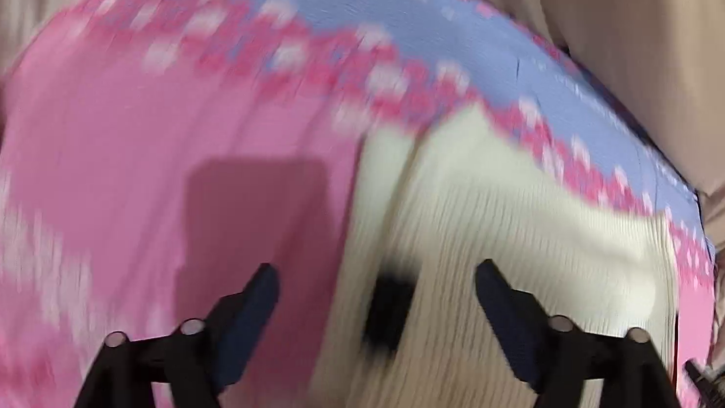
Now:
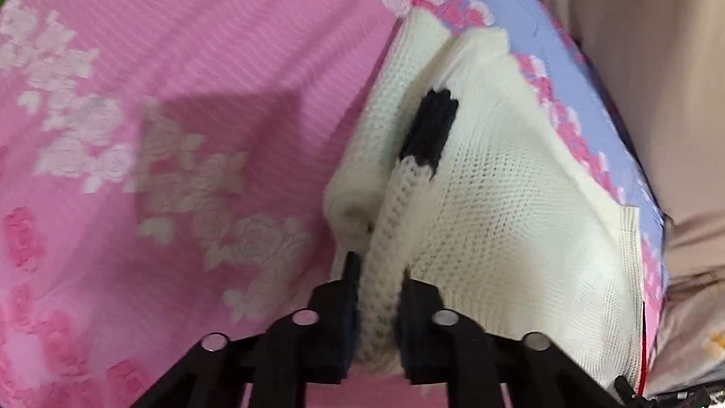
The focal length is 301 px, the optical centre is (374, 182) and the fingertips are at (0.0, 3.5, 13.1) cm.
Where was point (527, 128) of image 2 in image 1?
[528, 208]
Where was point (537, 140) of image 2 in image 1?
[543, 215]
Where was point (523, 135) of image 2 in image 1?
[522, 219]
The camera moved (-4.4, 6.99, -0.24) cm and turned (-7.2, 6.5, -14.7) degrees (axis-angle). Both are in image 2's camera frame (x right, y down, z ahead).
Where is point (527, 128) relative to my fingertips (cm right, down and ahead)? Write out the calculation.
Same point in image 1: (528, 208)
Lens distortion: too large to triangulate
Estimated depth ≈ 23.2 cm
Right of the camera ≈ 13.1 cm
Down from the camera ≈ -4.6 cm
Offset = (right, down, depth) - fingertips = (13.1, -4.6, 23.2) - (0.0, 3.5, 13.1) = (13.1, -8.1, 10.1) cm
Between the fingers? no
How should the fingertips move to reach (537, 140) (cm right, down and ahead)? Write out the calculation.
Same point in image 1: (543, 215)
Lens distortion: too large to triangulate
Estimated depth ≈ 23.8 cm
Right of the camera ≈ 14.5 cm
Down from the camera ≈ -3.7 cm
Offset = (right, down, depth) - fingertips = (14.5, -3.7, 23.8) - (0.0, 3.5, 13.1) = (14.5, -7.2, 10.7) cm
Between the fingers? no
